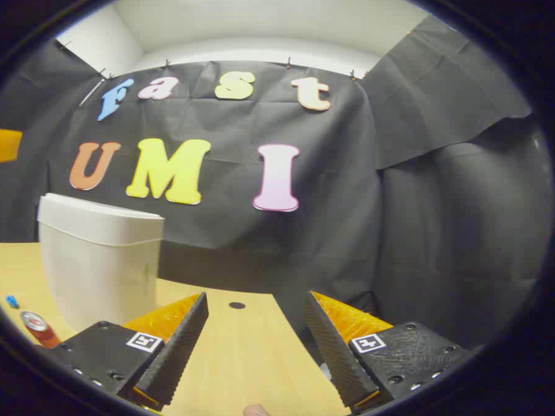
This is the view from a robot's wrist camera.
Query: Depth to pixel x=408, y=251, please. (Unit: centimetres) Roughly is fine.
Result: roughly 55 centimeters
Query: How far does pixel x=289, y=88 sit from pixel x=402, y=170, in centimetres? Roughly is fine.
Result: roughly 69 centimeters
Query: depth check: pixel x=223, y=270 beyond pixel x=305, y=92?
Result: nope
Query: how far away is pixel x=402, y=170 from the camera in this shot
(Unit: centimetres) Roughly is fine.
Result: roughly 63 centimeters
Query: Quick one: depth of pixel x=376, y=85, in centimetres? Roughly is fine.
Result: roughly 74 centimeters
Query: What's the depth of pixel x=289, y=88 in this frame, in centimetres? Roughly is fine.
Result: roughly 83 centimeters
